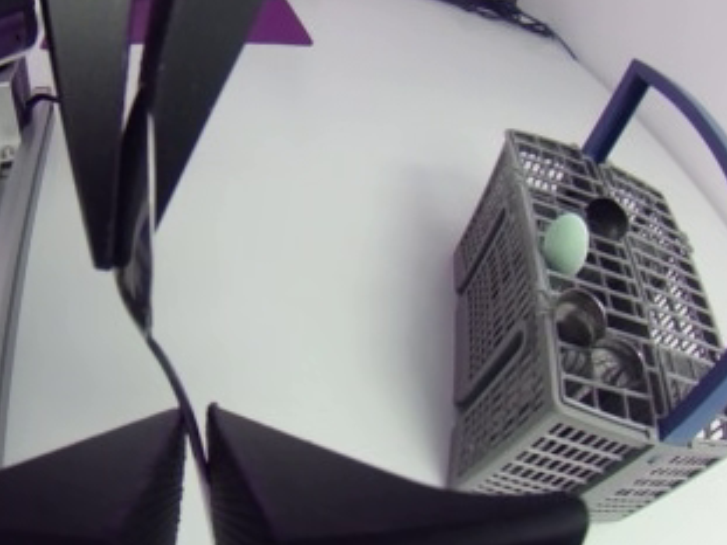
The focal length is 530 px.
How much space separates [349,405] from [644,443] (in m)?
0.178

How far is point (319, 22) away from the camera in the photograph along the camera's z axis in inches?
28.44

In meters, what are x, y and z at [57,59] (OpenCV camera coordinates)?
(-0.043, -0.032, 0.064)

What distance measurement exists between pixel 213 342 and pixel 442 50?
615 mm

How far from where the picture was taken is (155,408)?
0.920 ft

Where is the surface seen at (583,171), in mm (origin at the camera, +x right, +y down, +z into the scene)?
(160, -68, 351)

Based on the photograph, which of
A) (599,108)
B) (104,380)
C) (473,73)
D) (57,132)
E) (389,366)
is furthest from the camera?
(599,108)

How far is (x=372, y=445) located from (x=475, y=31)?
2.600 ft

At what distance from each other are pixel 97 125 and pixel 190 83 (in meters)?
0.016

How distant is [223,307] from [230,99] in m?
0.270

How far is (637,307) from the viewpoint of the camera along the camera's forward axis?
26.8cm

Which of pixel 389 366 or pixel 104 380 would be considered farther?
pixel 389 366

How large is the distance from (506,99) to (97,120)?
0.697 m

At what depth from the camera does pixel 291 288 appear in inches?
14.49

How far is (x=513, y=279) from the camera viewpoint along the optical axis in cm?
30.6

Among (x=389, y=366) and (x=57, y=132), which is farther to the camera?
(x=57, y=132)

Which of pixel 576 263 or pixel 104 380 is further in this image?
pixel 104 380

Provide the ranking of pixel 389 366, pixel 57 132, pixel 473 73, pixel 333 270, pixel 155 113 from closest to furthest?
pixel 155 113 → pixel 389 366 → pixel 333 270 → pixel 57 132 → pixel 473 73

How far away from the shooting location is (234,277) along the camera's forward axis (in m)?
0.362

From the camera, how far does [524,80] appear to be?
76.2cm

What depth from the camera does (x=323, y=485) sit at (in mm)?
60

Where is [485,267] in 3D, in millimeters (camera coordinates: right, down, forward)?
(84, -3, 357)

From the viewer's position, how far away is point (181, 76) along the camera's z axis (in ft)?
0.243
